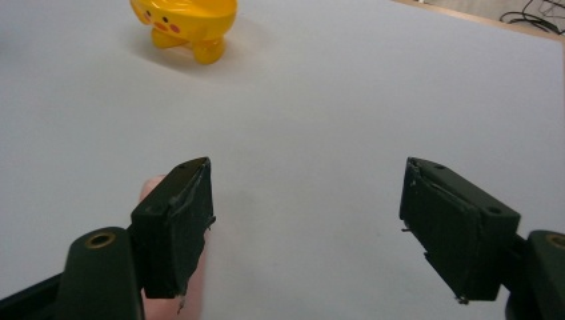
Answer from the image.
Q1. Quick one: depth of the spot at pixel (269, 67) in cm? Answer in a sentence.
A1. The camera is separated from the spot at pixel (269, 67) by 30.5 cm.

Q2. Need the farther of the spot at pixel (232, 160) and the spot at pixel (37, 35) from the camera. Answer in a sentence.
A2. Measured from the camera, the farther of the spot at pixel (232, 160) and the spot at pixel (37, 35) is the spot at pixel (37, 35).

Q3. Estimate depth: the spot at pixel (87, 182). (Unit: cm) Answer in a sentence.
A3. Seen from the camera, the spot at pixel (87, 182) lies at a depth of 22.2 cm.

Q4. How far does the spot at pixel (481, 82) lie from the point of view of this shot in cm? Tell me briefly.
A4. The spot at pixel (481, 82) sits 29.0 cm from the camera.

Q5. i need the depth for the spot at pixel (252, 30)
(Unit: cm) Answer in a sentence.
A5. The distance from the camera to the spot at pixel (252, 30) comes out to 34.7 cm.

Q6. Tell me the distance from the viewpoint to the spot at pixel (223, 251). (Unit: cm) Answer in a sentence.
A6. The photo places the spot at pixel (223, 251) at a depth of 19.3 cm.

